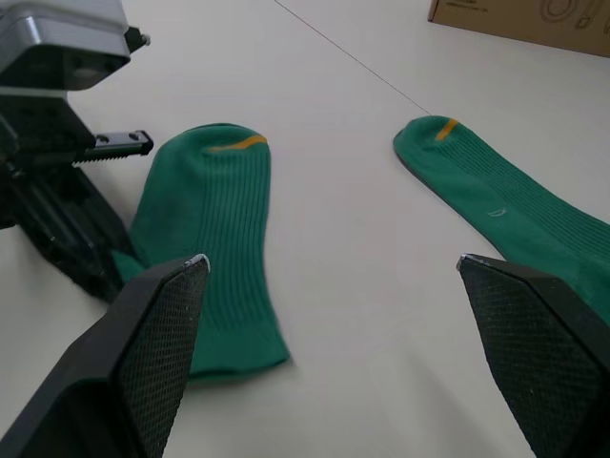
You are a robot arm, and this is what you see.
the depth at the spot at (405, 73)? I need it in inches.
15.6 in

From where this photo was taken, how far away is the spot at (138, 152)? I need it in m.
0.218 m

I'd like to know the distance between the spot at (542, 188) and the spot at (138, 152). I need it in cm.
28.1 cm

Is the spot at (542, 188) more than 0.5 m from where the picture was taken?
nope

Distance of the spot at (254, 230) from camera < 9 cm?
nope

